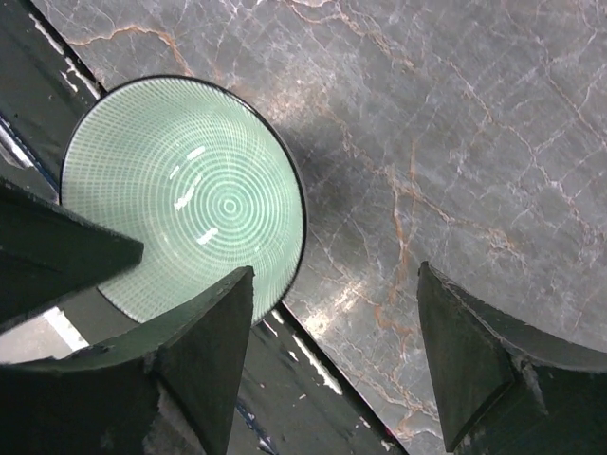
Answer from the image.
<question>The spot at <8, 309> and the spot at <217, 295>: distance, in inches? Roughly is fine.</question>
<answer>4 in</answer>
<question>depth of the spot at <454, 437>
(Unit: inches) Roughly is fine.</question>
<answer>4 in</answer>
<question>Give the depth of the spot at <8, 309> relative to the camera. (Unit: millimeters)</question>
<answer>158 mm</answer>
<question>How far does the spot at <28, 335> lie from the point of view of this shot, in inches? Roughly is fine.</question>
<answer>11 in</answer>
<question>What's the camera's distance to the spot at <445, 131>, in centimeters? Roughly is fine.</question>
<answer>21 cm</answer>
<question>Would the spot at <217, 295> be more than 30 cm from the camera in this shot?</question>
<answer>no</answer>
